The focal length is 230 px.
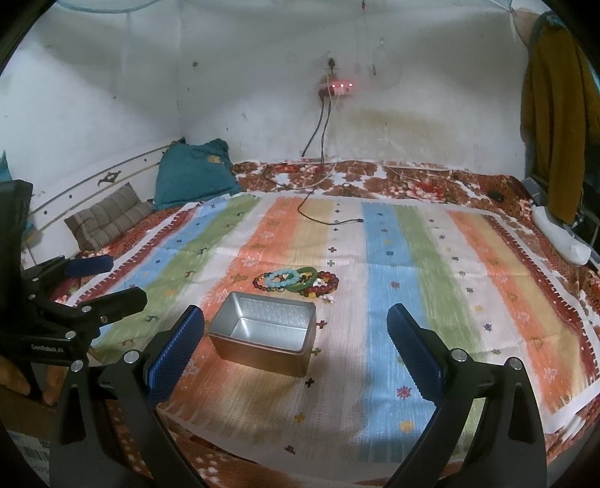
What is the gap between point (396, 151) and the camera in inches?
39.97

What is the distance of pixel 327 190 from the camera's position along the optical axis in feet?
3.05

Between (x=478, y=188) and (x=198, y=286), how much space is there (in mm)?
1193

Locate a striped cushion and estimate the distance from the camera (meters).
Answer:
[109, 218], 0.681 meters

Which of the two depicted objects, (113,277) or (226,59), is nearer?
(113,277)

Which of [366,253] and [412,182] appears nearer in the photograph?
[366,253]

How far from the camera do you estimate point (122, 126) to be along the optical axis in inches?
30.70

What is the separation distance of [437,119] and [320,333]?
112.3 centimetres

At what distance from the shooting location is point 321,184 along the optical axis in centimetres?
96.7

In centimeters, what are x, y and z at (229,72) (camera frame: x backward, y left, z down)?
(-97.2, 38.7, -96.2)

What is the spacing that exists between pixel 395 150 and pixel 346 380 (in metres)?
1.08

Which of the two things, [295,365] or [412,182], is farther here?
[412,182]

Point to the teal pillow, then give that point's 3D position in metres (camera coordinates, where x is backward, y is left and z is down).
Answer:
(195, 173), at (-0.959, 0.481, -0.336)

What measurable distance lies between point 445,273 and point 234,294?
0.45 m

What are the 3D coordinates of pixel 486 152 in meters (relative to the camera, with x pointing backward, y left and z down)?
(-0.845, -0.998, -0.496)

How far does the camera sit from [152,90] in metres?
0.89

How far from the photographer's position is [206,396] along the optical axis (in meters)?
0.25

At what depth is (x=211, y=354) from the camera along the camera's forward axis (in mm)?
320

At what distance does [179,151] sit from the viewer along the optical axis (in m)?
1.08
